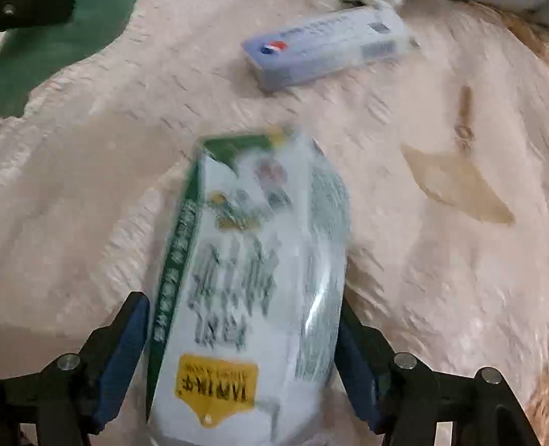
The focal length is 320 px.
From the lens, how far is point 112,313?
4.55 inches

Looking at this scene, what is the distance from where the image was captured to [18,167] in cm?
16.2

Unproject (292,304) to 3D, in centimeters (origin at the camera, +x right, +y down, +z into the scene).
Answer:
(0.6, 2.4, 9.1)

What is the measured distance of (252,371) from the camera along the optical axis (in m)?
0.081

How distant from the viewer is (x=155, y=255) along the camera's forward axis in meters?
0.131

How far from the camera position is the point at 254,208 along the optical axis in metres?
0.111

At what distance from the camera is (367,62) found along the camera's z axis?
18.7 centimetres

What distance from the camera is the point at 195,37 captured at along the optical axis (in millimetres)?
219

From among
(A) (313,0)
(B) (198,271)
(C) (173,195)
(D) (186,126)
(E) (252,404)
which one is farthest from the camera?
(A) (313,0)

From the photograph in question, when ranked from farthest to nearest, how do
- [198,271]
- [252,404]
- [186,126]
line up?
[186,126] → [198,271] → [252,404]

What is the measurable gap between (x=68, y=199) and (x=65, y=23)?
98mm

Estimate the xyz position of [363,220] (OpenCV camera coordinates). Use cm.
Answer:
(3.9, -0.1, 13.4)

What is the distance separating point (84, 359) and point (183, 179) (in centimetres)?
10.1

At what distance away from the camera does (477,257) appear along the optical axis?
4.75 inches

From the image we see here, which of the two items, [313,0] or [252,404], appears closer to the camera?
[252,404]

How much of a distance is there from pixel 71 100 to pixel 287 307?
22.0 centimetres

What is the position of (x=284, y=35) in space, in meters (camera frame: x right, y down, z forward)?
(0.010, -0.122, 0.182)

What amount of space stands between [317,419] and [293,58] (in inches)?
6.98

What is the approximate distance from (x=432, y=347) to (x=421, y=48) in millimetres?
205

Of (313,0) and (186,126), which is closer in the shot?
(186,126)

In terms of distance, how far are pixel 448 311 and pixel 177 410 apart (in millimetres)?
104

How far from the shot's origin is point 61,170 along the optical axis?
0.159m

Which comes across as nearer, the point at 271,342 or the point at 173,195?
the point at 271,342
